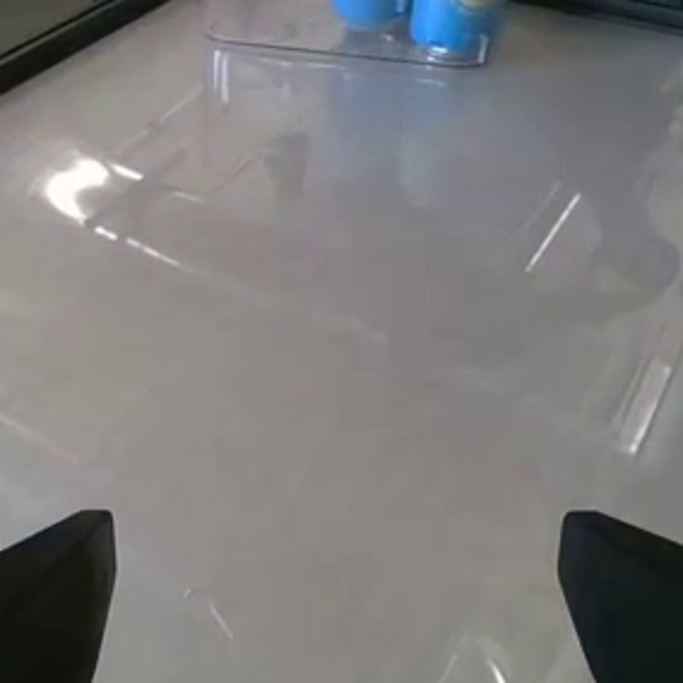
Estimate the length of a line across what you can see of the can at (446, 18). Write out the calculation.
True size: about 6.4 cm
Opposite edges: (412, 18), (499, 18)
Size in pixels = 499 - 412 = 87 px
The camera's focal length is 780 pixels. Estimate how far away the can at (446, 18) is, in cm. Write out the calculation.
Depth = focal length * true size / size in pixels = 780 * 6.4 / 87 = 57.4 cm
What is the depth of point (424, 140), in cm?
51.4
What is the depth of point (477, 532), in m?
0.313
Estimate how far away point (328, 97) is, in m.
0.558
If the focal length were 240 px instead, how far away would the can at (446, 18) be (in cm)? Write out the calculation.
Depth = focal length * true size / size in pixels = 240 * 6.4 / 87 = 17.7 cm
